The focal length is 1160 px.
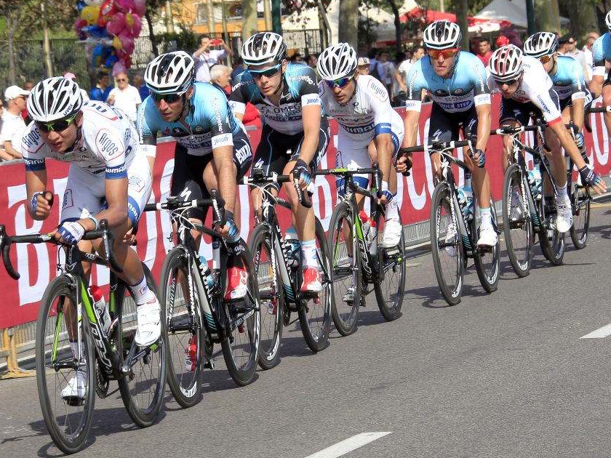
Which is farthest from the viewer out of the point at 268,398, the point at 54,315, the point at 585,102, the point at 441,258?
the point at 585,102

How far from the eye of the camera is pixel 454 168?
1553 cm

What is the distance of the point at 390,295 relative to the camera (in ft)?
31.9

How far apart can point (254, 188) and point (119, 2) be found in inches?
594

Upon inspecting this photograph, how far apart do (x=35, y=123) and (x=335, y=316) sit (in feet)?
10.7

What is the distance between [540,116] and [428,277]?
1964 millimetres

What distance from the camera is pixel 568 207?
37.9 feet

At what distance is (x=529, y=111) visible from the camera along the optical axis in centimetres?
1151

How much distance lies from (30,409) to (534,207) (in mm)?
5468

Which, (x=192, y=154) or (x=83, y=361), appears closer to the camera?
(x=83, y=361)

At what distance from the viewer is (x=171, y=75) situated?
714cm

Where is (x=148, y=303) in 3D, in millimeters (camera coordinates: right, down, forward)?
(-917, 436, 6793)

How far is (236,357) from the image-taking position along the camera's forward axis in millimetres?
7697

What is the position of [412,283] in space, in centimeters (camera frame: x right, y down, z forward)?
(107, 54, 1162)

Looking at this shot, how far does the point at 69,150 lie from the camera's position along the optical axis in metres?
6.54

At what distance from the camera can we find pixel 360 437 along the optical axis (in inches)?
240

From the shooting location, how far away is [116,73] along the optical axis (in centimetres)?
2118

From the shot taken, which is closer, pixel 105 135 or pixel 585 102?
pixel 105 135

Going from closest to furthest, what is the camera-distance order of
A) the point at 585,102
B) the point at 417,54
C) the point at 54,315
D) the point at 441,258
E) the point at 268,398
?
the point at 54,315 → the point at 268,398 → the point at 441,258 → the point at 585,102 → the point at 417,54

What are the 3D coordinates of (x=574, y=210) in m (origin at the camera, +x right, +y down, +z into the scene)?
(2.80, -0.19, 12.09)

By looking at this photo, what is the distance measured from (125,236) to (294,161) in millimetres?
2056

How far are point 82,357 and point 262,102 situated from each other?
123 inches

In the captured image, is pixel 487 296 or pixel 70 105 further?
pixel 487 296
